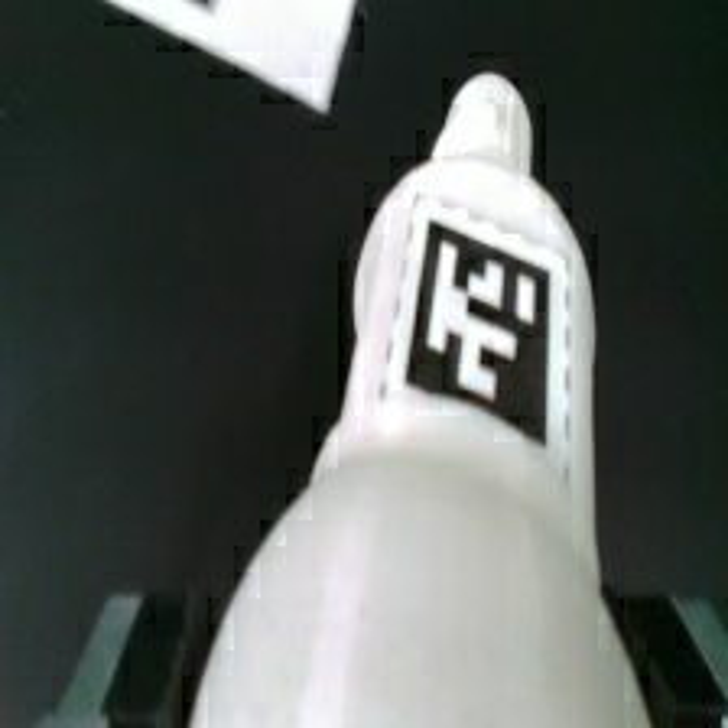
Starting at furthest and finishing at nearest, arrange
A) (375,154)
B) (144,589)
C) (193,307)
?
1. (375,154)
2. (193,307)
3. (144,589)

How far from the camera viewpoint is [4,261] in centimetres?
15.5

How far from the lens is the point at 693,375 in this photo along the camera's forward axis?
16.3cm

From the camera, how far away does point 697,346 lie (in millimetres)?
166

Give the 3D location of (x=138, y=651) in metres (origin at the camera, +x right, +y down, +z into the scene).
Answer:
(-0.033, 0.024, 0.074)

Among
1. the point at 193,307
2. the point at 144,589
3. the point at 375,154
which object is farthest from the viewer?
the point at 375,154

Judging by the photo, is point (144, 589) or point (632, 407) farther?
point (632, 407)

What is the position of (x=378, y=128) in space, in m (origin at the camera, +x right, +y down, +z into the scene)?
(0.003, -0.046, 0.182)

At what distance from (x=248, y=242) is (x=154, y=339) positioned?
1.30 inches

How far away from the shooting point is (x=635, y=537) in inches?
5.74

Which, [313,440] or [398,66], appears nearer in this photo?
[313,440]

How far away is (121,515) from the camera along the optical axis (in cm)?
13.6

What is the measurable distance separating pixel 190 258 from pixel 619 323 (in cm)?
13.7

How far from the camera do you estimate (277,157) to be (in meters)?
0.175

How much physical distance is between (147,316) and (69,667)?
0.057 metres

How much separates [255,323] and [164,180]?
0.044 meters

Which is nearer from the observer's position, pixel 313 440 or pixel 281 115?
pixel 313 440

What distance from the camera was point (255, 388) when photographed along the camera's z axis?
0.491 feet

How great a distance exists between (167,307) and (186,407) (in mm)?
21

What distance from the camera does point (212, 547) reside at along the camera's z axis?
0.135m

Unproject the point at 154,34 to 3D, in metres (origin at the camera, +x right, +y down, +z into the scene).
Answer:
(-0.078, -0.066, 0.187)

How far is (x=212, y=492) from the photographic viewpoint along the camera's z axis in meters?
0.140

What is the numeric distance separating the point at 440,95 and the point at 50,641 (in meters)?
0.154
